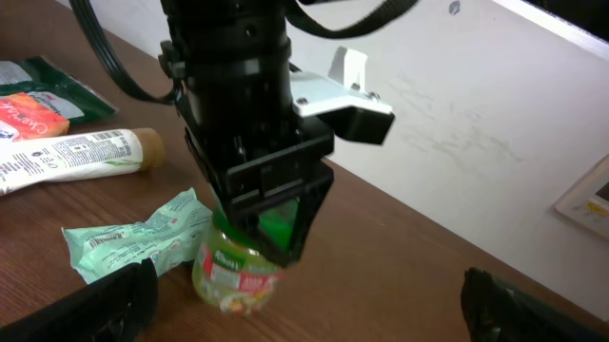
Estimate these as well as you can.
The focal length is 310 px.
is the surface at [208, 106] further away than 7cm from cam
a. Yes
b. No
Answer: a
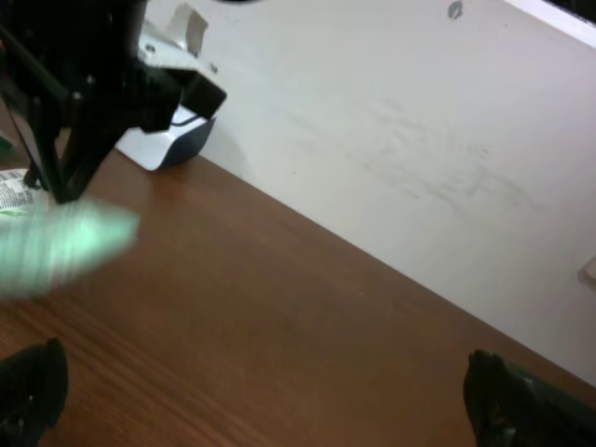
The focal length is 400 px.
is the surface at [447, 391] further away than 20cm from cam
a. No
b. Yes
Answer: b
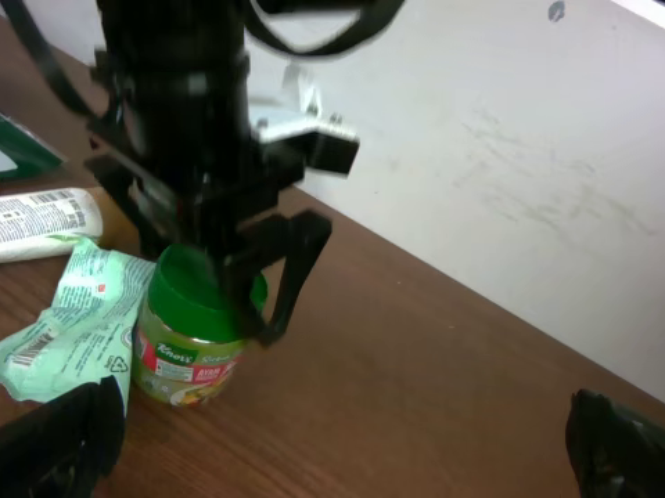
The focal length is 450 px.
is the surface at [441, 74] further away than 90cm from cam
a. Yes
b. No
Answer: b
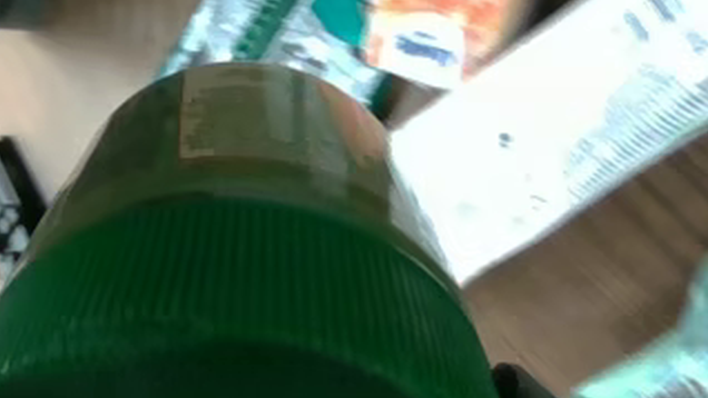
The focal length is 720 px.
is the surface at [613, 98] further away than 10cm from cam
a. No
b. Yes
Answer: b
